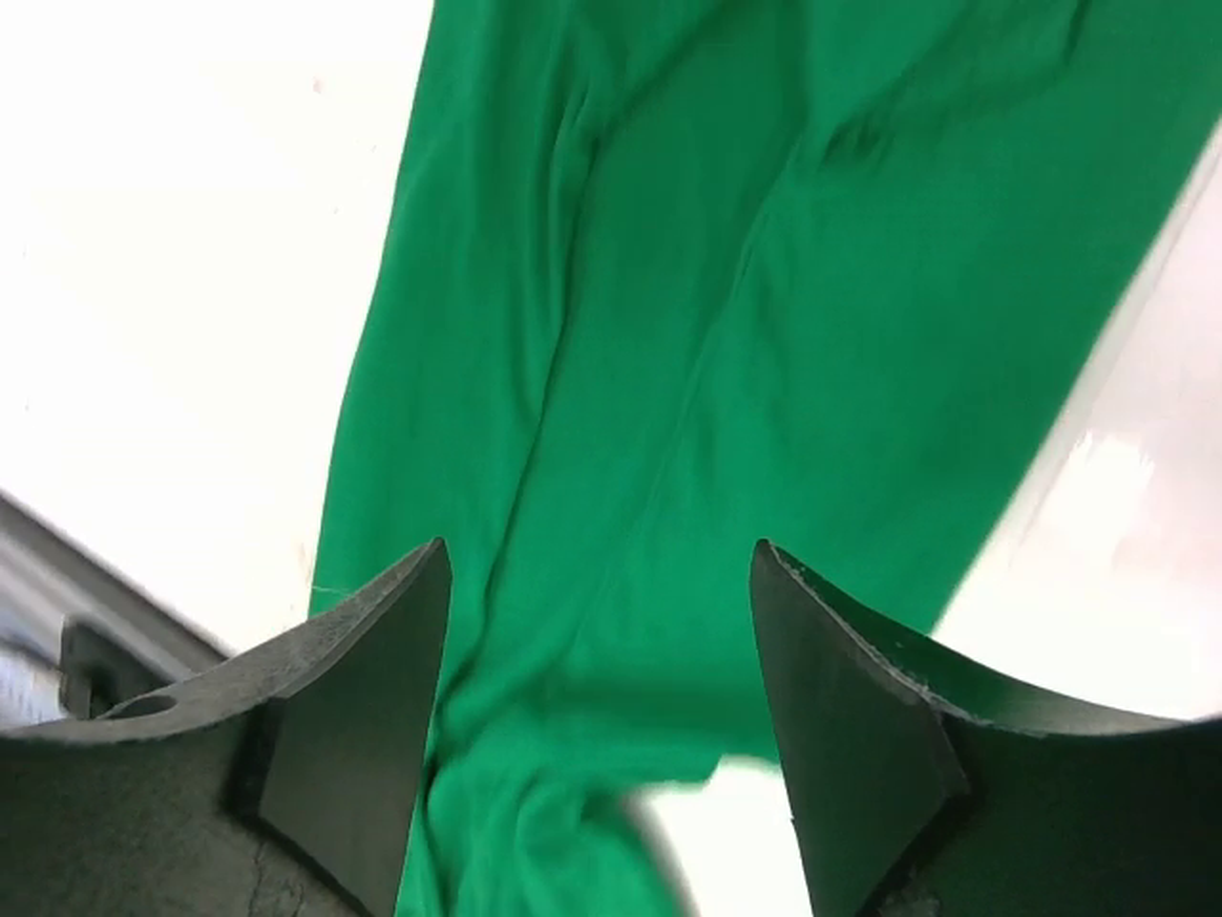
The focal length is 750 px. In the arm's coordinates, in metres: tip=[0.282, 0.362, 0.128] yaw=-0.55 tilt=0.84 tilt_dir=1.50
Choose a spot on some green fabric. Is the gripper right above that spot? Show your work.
Green fabric: at (745, 272)
Where the gripper would land: (748, 481)
Error right in the picture ≈ -0.001 m
Error up in the picture ≈ 0.065 m
Picture right, in the arm's axes = (cos(yaw), sin(yaw)) = (cos(-0.55), sin(-0.55)) = (0.853, -0.523)
Picture up, in the arm's axes = (-sin(yaw), cos(yaw)) = (0.523, 0.853)
Move = error right × picture right + error up × picture up = -0.001 × (0.853, -0.523) + 0.065 × (0.523, 0.853) = (0.033, 0.056) m
New position = tip + move = (0.282, 0.362) + (0.033, 0.056) = (0.315, 0.418) m
Distance to move = √(0.033² + 0.056²) = 0.065 m
Lined up (within 0.02 m)? 0.065 ≥ 0.02, so no
